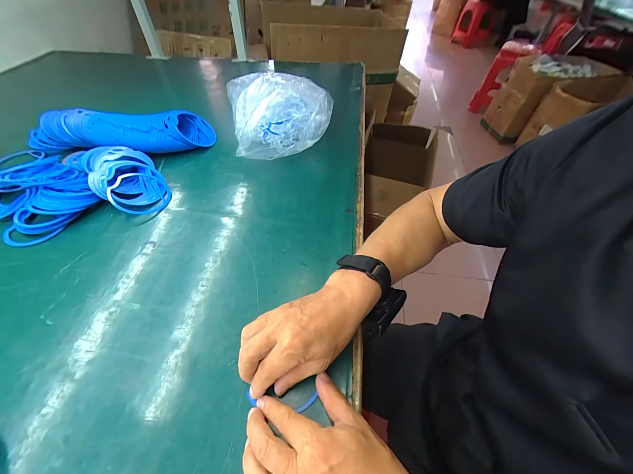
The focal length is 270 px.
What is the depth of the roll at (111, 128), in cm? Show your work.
Opposite edges: (30, 132), (215, 134)
Physical span ≈ 40.0 cm
Span in pixels = √((215 − 30)² + (134 − 132)²) = 185 px
Depth = focal length × physical span ÷ span in pixels = 270 × 40.0 ÷ 185 = 58.4 cm
